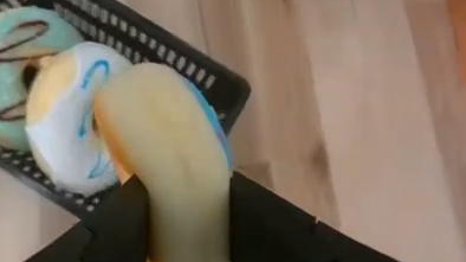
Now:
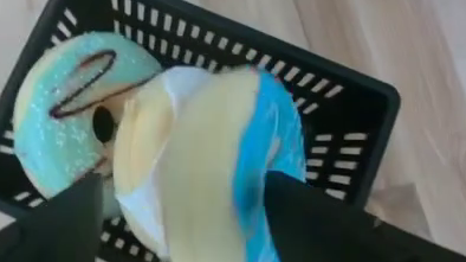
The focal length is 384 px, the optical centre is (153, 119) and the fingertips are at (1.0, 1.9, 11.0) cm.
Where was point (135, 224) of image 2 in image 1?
[35, 150]
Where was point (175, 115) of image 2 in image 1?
[77, 75]
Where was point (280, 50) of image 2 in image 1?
[173, 43]
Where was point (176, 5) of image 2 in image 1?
out of view
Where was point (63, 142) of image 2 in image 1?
out of view
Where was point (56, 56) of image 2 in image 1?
[0, 17]
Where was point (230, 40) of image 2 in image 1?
[137, 30]
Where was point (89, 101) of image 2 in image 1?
[20, 55]
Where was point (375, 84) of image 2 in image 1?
[231, 74]
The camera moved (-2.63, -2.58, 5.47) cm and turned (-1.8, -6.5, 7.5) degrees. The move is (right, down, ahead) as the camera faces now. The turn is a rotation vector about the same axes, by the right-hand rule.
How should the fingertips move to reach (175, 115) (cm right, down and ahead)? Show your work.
In image 1: (77, 75)
Lens distortion: small
Corrected for the turn = (77, 75) rotated by (1.8, 6.5, -7.5) degrees = (115, 71)
Shift in x = 115 - 175 = -60 px
Pixels from centre = 115 - 153 = -38 px
Depth = (focal length * move right - pixels from centre * move ahead) / shift = (384 * (-2.63) - (-38) * 5.47) / (-60) = (-1009.92 - (-207.86)) / (-60) = -802.06 / (-60) = 13.4 cm
Right of the camera = (x - centre x) * depth / focal length = (175 - 153) * 13.4 / 384 = 0.8 cm
Down from the camera = (y - centre y) * depth / focal length = (115 - 119) * 13.4 / 384 = -0.1 cm
Offset = (right, down, depth) - fingertips = (0.8, -0.1, 13.4) - (1.0, 1.9, 11.0) = (-0.2, -2.0, 2.4) cm
Would the fingertips close on that exact spot? no
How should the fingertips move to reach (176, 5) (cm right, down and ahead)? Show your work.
In image 1: out of view, so can't triangulate
Depth ~ 17.0 cm
Right of the camera = (x - centre x) * depth / focal length = (176 - 153) * 17.0 / 384 = 1.0 cm
Down from the camera = (y - centre y) * depth / focal length = (5 - 119) * 17.0 / 384 = -5.0 cm
Offset = (right, down, depth) - fingertips = (1.0, -5.0, 17.0) - (1.0, 1.9, 11.0) = (0.0, -6.9, 6.0) cm
Would the fingertips close on that exact spot? no
